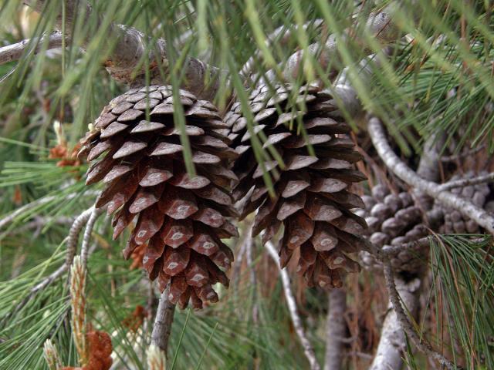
**Question:** How wide should I open the fingers to get around the large brown pine cone at [167, 187]?
**Answer:** 62 millimeters.

**Question:** Sanity check: how long is the small pine bud at [79, 307] really?
**Answer:** 47 millimeters.

**Question:** I'm about to grab the cluster of pine cones at [228, 179]. How wide is it?
**Answer:** 116 millimeters.

**Question:** What's the z-distance of the cluster of pine cones at [228, 179] from the camera?
**Answer:** 375 millimeters.

**Question:** The large brown pine cone at [167, 187] length?
**Answer:** 96 millimeters.

